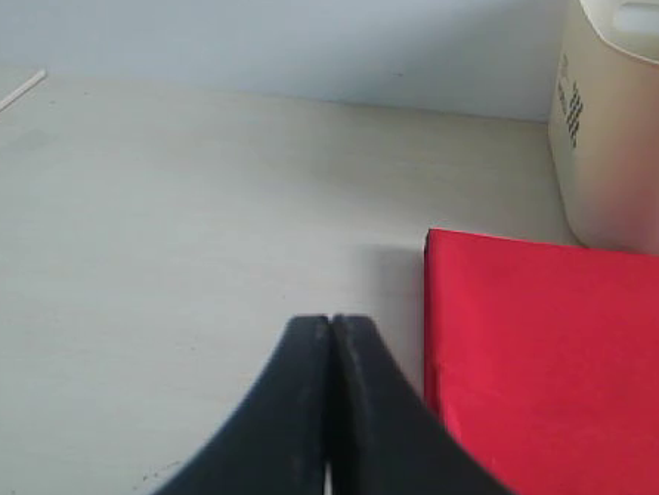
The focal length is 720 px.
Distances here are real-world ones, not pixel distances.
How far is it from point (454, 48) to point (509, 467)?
40.1 centimetres

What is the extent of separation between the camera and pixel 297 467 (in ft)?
0.249

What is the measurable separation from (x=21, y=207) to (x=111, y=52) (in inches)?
9.08

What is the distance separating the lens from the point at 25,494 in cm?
32.4

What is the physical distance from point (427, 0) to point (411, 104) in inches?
3.88

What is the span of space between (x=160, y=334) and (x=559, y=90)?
0.361m

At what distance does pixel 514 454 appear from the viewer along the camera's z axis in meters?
0.338

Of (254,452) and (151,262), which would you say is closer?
(254,452)

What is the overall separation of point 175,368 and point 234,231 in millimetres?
128

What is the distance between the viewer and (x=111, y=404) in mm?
365

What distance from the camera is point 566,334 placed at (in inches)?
15.58

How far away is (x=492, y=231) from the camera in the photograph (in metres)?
0.505

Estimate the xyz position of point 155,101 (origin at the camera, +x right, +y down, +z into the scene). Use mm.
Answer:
(-159, -134, 657)

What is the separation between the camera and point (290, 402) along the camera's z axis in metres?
0.089

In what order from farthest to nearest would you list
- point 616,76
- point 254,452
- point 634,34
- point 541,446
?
point 634,34
point 616,76
point 541,446
point 254,452

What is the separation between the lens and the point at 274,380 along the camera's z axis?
9.5 centimetres

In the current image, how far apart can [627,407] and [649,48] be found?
15.11 inches

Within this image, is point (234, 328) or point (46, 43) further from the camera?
point (46, 43)

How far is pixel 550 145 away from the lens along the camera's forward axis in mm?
619

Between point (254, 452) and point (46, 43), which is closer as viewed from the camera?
point (254, 452)

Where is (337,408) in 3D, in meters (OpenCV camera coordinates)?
(0.001, 0.021, 0.099)

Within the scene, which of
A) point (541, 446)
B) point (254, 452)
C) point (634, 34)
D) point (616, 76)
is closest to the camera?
point (254, 452)

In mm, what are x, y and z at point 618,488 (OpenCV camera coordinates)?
(123, 102, 325)
